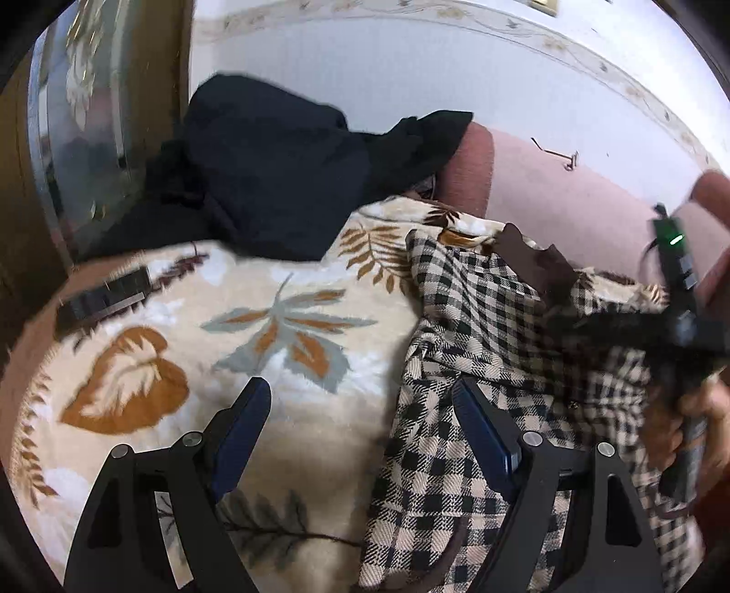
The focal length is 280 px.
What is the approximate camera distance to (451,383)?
0.206 meters

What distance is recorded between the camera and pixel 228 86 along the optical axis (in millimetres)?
308

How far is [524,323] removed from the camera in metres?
0.296

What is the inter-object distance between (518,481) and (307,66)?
0.935 m

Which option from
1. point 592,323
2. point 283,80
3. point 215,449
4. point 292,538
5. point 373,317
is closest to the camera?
point 215,449

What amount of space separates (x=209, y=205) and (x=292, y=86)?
2.038 ft

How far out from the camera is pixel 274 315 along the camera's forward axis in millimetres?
264

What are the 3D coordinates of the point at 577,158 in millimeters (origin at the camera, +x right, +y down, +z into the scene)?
(524, -361, 465)

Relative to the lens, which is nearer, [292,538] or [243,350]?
[292,538]

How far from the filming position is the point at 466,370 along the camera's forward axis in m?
0.225

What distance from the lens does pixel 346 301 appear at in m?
0.295

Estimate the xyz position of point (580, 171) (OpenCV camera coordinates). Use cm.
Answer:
(49.6, -30.6, 44.3)

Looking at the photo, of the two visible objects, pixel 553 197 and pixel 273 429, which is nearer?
pixel 273 429

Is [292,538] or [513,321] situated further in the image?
[513,321]

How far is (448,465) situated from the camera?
0.168 m

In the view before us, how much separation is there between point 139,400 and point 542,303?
45.5cm

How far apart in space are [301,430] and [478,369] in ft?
0.496

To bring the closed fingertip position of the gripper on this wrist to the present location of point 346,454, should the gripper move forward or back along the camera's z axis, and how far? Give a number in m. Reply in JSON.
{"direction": "forward", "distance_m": 0.038}

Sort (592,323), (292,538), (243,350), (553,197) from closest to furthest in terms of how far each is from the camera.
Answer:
(292,538), (592,323), (243,350), (553,197)

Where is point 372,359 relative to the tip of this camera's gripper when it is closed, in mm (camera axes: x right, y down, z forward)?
(8, 12, 115)

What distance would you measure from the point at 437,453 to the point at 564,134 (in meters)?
0.844

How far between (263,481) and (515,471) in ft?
0.529

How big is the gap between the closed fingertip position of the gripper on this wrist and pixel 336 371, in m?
0.096

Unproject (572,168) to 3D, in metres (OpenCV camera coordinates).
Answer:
(0.467, -0.308, 0.443)

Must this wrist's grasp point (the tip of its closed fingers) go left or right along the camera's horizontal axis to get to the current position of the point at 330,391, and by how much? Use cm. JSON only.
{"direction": "left", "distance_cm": 2.3}

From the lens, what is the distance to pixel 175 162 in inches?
13.95

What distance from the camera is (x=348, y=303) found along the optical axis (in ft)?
0.961
